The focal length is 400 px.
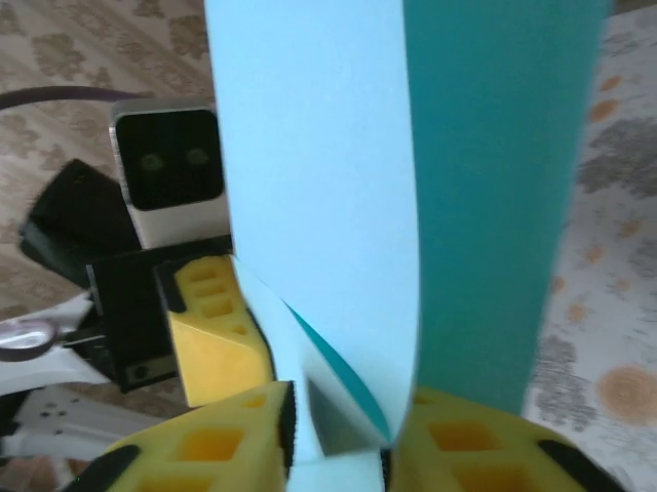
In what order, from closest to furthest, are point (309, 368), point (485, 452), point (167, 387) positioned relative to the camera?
point (485, 452)
point (309, 368)
point (167, 387)

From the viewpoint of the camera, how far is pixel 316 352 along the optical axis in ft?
0.28

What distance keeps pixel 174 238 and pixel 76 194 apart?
8.1 centimetres

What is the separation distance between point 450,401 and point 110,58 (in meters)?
0.72

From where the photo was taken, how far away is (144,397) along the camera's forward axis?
2.551 ft

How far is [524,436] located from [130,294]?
16.2 cm

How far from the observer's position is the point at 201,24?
25.31 inches

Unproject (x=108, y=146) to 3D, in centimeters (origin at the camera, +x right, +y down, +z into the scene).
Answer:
(-36.5, -16.3, 64.9)

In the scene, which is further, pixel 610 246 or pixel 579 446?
pixel 610 246

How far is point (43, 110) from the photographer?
60.8cm

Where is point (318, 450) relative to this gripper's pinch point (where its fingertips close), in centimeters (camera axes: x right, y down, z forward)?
(-0.4, 1.5, 0.5)

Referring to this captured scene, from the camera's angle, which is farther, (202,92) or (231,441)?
(202,92)

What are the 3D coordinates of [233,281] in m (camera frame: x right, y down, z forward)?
(-0.038, 0.014, 0.154)

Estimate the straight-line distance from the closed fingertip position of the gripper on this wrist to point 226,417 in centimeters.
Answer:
3.0

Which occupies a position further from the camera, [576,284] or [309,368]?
[576,284]

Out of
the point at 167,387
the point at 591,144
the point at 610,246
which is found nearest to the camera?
the point at 610,246

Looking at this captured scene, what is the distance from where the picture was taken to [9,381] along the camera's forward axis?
322 millimetres

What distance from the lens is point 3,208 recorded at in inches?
24.91

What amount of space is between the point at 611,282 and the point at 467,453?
352mm

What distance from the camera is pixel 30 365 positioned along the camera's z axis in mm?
309

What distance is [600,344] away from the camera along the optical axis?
0.32 metres

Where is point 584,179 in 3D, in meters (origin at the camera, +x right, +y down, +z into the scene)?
(0.263, -0.068, 0.412)

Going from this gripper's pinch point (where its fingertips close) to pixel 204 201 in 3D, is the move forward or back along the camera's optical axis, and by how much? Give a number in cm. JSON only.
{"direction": "forward", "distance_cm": 9.2}

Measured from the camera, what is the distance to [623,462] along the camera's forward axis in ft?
0.89

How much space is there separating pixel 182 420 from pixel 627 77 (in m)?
0.55

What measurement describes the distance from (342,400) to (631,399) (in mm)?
307

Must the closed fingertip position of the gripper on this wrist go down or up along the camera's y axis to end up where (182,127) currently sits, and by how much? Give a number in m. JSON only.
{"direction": "up", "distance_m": 0.085}
